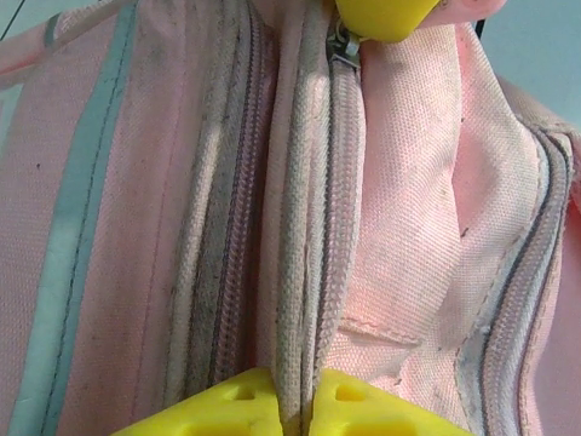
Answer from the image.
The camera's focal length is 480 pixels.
Going straight from the spot at (453, 366) to the large soft pink backpack near (110, 208) covers 10.4 centimetres.
The large soft pink backpack near (110, 208) sits 13.1 centimetres from the camera.
The distance from the camera to the spot at (259, 82) comes out to 11.1 centimetres.
In this image, the depth of the spot at (164, 144) is roughly 12.6 centimetres.
Of the spot at (228, 262) and the spot at (453, 366), the one in front from the camera's view is the spot at (228, 262).
Measured in 3D, the distance from the spot at (228, 262) to the spot at (259, 82) is 4.2 centimetres.
The distance separating the spot at (143, 218) and the spot at (324, 384) is roughly 6.6 centimetres.
The nearer to the camera, of the spot at (498, 287) and the spot at (324, 384), is the spot at (324, 384).
